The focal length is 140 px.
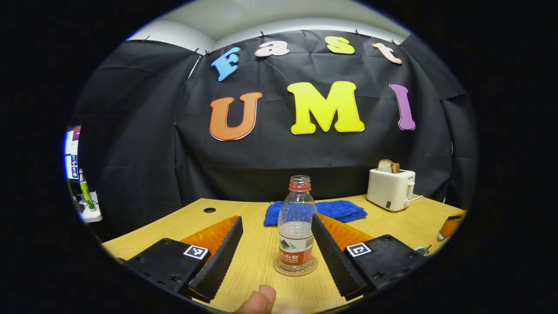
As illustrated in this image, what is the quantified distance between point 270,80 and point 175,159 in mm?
689

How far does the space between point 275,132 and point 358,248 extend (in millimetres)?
549

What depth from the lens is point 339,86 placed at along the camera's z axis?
51.9cm

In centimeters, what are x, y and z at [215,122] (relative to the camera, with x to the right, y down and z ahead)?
(-30.9, -20.2, 60.7)

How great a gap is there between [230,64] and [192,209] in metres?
0.92

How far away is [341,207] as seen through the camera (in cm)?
41.0

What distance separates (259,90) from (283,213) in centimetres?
63.6

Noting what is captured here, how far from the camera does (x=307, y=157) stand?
0.55 meters

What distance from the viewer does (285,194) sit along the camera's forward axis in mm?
581

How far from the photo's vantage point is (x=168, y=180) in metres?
0.55

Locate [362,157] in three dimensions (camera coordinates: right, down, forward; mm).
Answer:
(358, -5, 511)

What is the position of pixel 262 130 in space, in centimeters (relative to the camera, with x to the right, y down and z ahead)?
(-7.0, -13.9, 58.1)

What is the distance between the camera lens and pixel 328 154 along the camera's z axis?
21.00 inches

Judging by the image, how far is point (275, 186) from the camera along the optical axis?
22.87 inches

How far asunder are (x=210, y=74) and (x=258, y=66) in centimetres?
31.1

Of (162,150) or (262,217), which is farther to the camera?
(162,150)

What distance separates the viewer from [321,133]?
0.54 meters

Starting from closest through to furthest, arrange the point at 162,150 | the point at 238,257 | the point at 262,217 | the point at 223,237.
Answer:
the point at 223,237 < the point at 238,257 < the point at 262,217 < the point at 162,150

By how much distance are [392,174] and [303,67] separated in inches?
26.92

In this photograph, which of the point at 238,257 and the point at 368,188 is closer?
the point at 238,257

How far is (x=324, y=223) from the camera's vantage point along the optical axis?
0.12 meters

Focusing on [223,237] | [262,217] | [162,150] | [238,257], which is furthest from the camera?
[162,150]

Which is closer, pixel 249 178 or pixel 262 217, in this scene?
pixel 262 217
